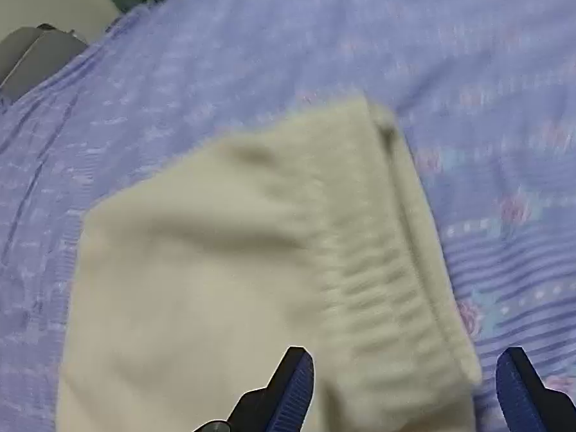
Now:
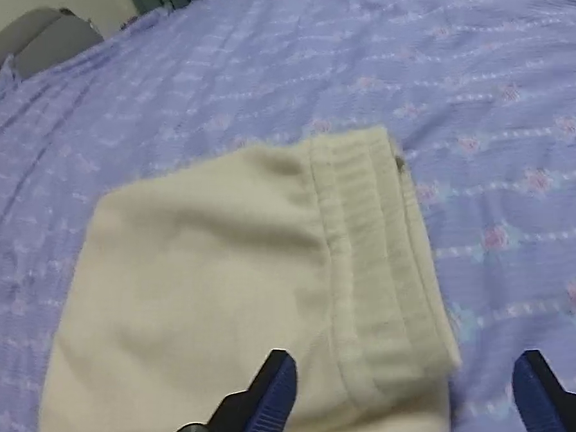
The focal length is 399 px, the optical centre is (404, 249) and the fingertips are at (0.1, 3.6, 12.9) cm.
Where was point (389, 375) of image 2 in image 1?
[391, 391]
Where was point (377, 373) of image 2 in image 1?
[378, 390]
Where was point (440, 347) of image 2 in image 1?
[446, 354]
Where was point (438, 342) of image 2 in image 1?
[444, 349]
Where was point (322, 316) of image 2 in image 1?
[312, 328]
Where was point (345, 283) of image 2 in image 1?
[334, 288]
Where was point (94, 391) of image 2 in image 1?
[99, 420]
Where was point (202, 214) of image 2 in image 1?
[185, 219]
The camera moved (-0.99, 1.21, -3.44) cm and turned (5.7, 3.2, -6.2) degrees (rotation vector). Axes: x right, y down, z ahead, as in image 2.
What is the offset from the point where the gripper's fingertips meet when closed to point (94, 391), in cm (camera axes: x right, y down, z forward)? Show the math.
In image 1: (99, 420)
Lens distortion: too large to triangulate
Estimated depth ≈ 19.3 cm
Right of the camera ≈ -20.8 cm
Down from the camera ≈ 9.5 cm
From the fingertips = (right, down, depth) - fingertips = (-20.8, 9.5, 19.3) - (0.1, 3.6, 12.9) = (-20.9, 5.9, 6.4) cm
If I closed now, would that point be between the fingertips? no
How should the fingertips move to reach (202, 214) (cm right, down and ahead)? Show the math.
In image 1: (185, 219)
Lens distortion: too large to triangulate
Estimated depth ≈ 23.1 cm
Right of the camera ≈ -13.0 cm
Down from the camera ≈ -2.2 cm
From the fingertips = (right, down, depth) - fingertips = (-13.0, -2.2, 23.1) - (0.1, 3.6, 12.9) = (-13.1, -5.8, 10.2) cm
If I closed now, would that point be between the fingertips? no
